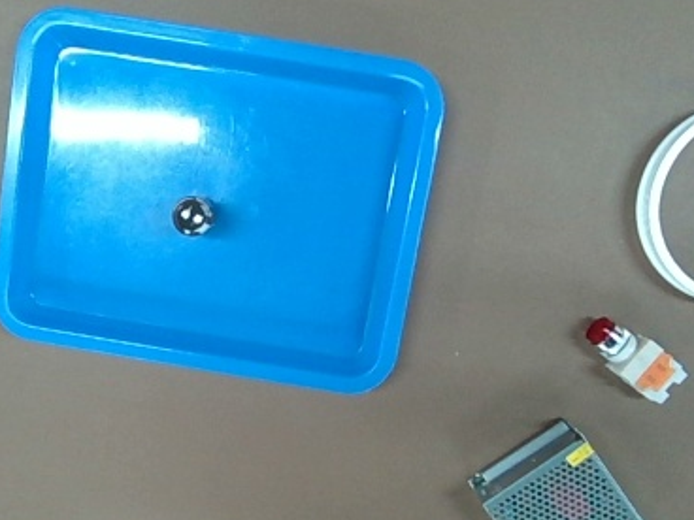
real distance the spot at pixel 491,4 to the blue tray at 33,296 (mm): 443
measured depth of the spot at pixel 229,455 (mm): 622
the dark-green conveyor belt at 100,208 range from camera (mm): not in the image
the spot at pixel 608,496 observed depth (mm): 614
